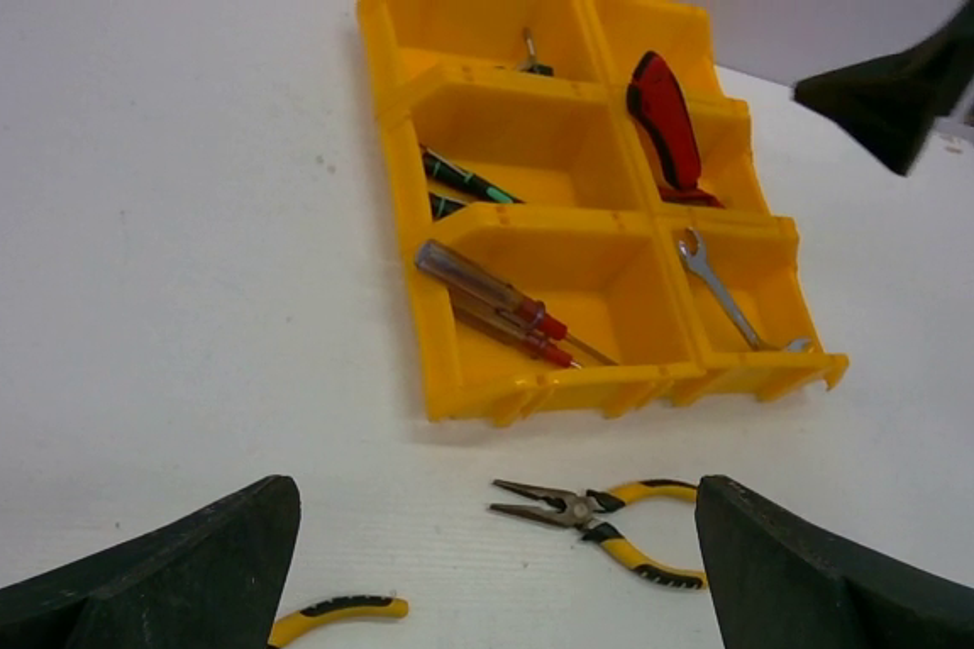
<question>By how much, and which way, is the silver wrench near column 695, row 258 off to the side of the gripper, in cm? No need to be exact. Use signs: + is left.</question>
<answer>-13</answer>
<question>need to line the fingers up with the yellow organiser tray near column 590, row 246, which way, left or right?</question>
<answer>right</answer>
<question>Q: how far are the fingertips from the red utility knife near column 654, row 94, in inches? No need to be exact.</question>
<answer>17</answer>
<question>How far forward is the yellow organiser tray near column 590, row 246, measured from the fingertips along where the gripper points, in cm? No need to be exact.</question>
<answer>30</answer>
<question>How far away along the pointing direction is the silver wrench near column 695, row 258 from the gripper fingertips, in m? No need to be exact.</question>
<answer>0.30</answer>
